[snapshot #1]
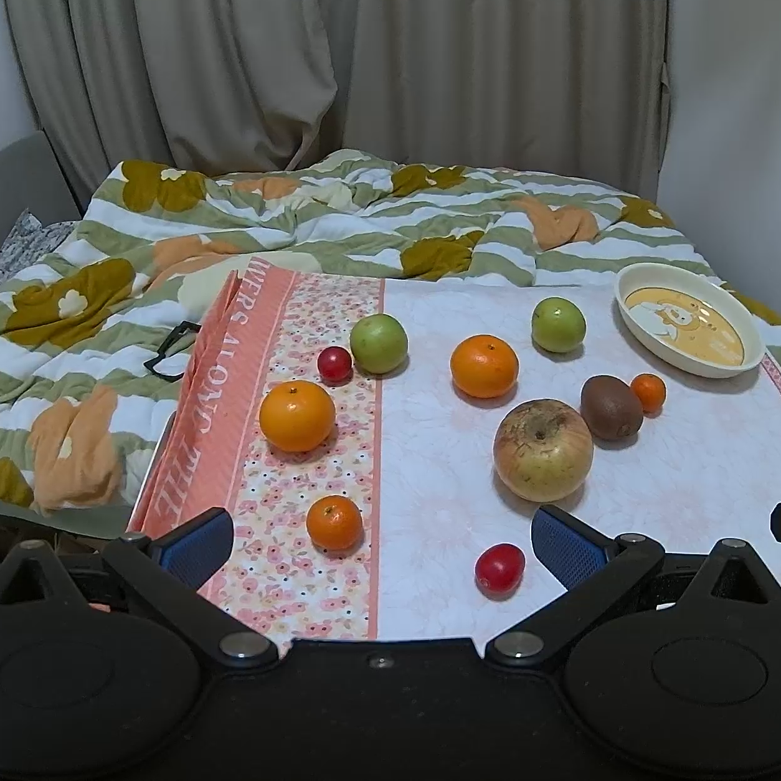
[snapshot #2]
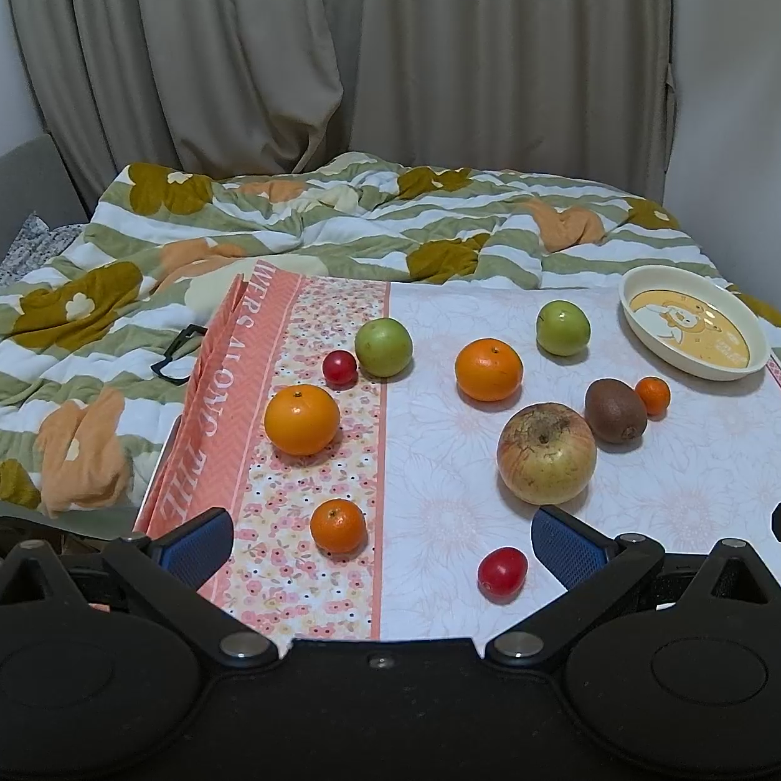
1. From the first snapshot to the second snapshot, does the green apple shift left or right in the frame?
right
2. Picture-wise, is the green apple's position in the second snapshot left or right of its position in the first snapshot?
right
